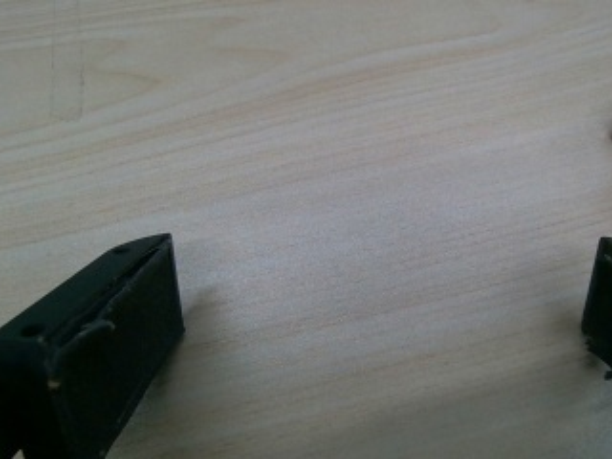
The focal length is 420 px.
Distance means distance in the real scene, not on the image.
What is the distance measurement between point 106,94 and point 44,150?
0.024m

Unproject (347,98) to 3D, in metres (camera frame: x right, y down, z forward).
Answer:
(0.013, -0.039, 0.124)

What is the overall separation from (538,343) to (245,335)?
67mm

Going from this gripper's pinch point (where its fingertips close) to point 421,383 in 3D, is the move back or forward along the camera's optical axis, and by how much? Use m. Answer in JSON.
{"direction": "back", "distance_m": 0.023}

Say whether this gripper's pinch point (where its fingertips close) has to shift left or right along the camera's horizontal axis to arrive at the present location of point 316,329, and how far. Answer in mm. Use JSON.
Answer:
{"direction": "left", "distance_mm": 18}

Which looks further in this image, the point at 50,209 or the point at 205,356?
the point at 50,209

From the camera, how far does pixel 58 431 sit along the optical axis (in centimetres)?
5.9

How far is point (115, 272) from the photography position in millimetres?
72

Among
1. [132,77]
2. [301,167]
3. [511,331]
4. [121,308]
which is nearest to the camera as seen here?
[121,308]

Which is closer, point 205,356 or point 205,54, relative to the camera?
point 205,356

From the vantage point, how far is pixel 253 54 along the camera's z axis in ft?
0.444

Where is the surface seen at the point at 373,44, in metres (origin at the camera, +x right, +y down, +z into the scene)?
(0.022, -0.060, 0.133)

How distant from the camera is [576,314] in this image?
0.298 feet

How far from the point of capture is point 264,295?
3.95 inches

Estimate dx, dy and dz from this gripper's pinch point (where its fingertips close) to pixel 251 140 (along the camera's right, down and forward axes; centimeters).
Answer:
(-3.6, -3.2, 0.9)

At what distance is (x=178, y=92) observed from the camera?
0.428 ft

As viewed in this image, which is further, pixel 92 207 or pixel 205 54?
pixel 205 54

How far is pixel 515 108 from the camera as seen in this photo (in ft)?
0.387

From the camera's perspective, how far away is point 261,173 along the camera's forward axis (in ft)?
0.376

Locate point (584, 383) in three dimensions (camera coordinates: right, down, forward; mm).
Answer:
(61, 34, 85)

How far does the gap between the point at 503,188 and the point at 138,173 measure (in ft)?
0.326

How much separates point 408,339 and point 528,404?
28 millimetres

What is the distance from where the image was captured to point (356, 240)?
104 millimetres

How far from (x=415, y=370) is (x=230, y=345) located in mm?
42

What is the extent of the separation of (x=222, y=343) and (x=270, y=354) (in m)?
0.011

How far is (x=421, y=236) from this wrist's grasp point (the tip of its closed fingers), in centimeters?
1.3

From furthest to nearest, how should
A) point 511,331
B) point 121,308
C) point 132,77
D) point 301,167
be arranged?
point 132,77, point 301,167, point 511,331, point 121,308
